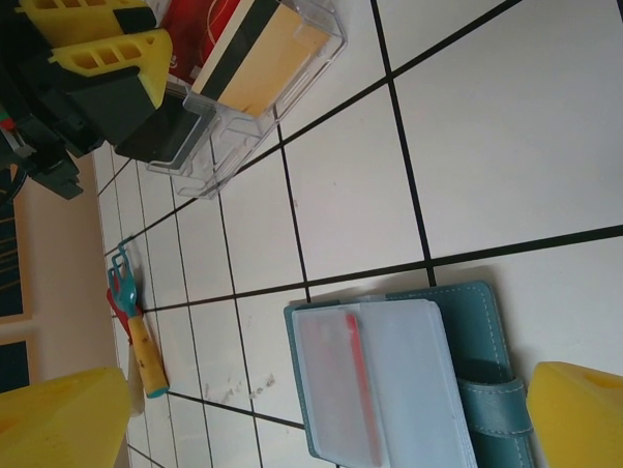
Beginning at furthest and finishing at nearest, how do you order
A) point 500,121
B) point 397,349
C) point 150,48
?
point 150,48 → point 397,349 → point 500,121

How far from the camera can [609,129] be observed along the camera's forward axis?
14.3 cm

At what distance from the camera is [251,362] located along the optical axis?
339 millimetres

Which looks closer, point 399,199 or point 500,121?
point 500,121

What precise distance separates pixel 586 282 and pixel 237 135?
10.18 inches

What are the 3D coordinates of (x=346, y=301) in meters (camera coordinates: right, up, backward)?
(0.021, -0.041, -0.250)

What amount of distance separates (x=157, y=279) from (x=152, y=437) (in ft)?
0.738

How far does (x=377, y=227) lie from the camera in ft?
0.747

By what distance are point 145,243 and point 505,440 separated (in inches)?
18.16

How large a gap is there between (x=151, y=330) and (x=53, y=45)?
38.2cm

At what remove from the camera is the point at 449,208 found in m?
0.193

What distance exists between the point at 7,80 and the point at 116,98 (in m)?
0.045

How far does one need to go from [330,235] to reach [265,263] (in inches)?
3.06

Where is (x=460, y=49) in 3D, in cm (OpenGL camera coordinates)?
(6.8, 8.4, -18.4)

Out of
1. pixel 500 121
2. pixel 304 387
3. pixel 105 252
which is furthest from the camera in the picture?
pixel 105 252

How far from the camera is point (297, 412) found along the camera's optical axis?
29.5 centimetres

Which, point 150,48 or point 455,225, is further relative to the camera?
point 150,48

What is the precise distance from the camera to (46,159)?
205 millimetres

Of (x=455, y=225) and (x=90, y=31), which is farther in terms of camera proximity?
(x=90, y=31)

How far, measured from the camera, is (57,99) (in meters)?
0.195

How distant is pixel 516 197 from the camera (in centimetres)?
16.9

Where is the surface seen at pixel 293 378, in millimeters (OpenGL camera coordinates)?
(-13, -105, -296)

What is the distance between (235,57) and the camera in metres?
0.252
